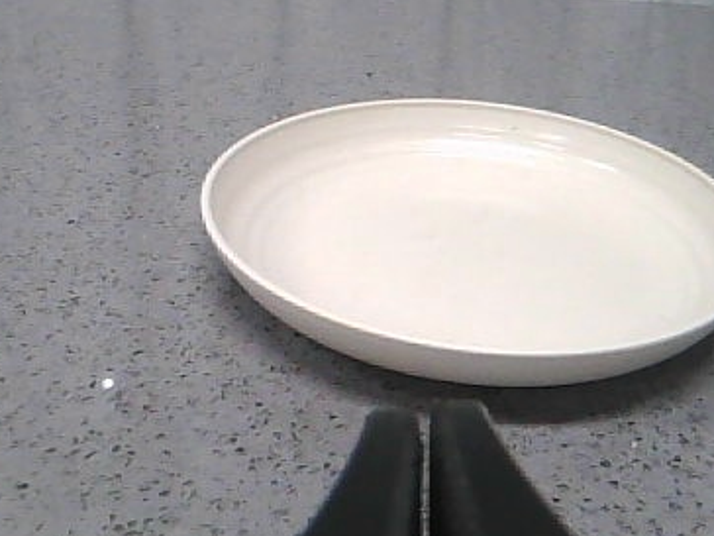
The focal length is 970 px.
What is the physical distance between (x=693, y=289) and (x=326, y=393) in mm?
133

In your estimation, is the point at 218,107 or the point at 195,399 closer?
the point at 195,399

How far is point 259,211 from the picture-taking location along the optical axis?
36.3cm

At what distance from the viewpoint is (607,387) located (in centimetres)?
29.7

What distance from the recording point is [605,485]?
0.260 meters

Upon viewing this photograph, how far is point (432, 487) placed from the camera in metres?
0.103

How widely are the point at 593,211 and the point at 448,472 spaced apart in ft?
0.994

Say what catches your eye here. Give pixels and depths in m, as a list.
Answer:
- white plate (481, 238): 0.365 m

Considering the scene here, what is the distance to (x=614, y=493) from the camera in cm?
25.8

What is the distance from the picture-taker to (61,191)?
1.310 ft

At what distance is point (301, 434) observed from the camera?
0.899 feet

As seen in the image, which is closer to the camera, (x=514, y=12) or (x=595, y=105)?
(x=595, y=105)

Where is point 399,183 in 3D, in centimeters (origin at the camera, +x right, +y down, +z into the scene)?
(1.7, -3.5, 39.8)

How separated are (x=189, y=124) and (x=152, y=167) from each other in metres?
0.051

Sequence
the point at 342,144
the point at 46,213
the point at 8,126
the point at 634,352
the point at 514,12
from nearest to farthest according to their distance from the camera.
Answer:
1. the point at 634,352
2. the point at 46,213
3. the point at 342,144
4. the point at 8,126
5. the point at 514,12

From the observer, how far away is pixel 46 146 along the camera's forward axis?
1.440ft

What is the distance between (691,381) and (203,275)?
168mm

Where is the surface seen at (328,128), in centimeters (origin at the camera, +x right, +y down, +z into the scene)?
(-1.2, -5.9, 41.0)
